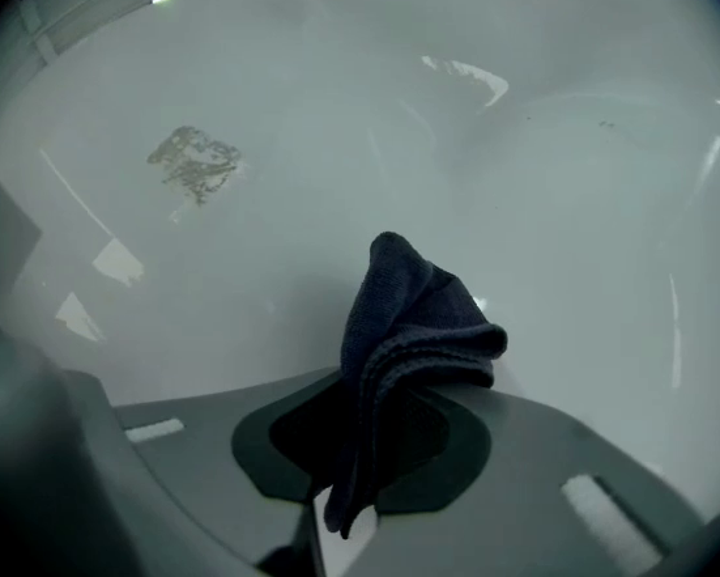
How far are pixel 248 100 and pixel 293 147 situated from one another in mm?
59

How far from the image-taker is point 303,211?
0.128 m

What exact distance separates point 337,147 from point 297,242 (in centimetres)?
8.7

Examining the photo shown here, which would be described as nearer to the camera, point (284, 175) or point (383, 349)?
point (383, 349)

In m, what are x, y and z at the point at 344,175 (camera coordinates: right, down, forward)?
(-0.013, -0.088, 0.140)

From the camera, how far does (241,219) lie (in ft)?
0.367

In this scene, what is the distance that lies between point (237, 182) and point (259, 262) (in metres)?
0.056

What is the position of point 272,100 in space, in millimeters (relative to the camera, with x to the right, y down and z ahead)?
(-73, -149, 112)

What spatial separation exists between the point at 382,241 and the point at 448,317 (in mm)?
53

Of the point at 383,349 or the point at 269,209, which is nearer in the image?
the point at 383,349

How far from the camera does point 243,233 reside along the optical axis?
113 mm

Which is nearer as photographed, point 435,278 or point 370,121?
point 435,278

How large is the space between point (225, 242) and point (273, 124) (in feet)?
0.317

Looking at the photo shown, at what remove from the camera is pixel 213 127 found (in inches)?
3.83

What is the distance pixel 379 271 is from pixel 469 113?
30.2cm

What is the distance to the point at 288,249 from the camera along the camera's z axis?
0.409 feet

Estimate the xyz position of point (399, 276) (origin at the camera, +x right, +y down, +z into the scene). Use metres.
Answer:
(0.019, -0.006, 0.096)

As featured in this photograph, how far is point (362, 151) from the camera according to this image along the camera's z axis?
0.479ft

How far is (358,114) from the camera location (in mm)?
144

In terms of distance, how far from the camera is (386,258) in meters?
0.095

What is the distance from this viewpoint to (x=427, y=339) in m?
0.085
